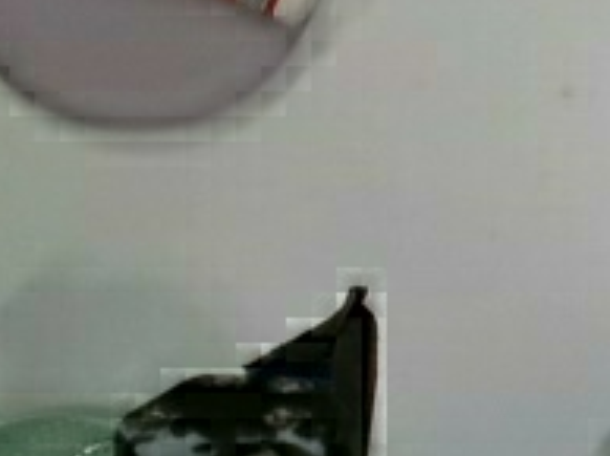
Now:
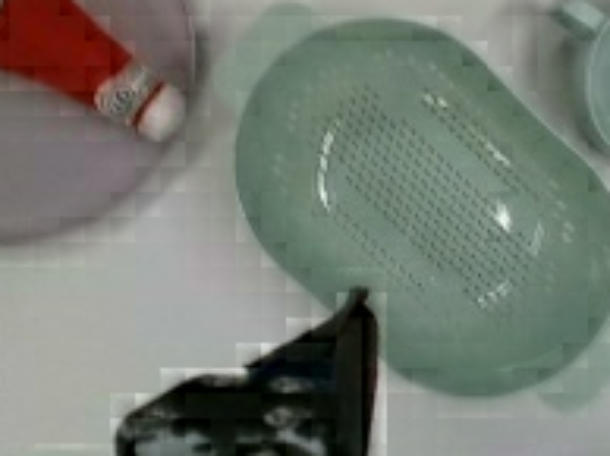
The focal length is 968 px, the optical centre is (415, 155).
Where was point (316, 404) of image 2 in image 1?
on the gripper
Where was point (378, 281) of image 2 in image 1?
hidden
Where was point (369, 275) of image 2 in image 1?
hidden
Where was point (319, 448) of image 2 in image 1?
on the gripper
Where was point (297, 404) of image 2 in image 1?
on the gripper
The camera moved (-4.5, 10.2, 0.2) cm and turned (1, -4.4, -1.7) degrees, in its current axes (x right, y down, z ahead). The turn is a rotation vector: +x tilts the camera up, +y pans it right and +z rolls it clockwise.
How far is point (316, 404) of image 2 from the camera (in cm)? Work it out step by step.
In image 1: it moves with the camera, so can't triangulate
Depth ~ 11.7 cm
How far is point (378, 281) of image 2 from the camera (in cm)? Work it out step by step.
In image 1: hidden, so can't triangulate
Depth ~ 57.8 cm
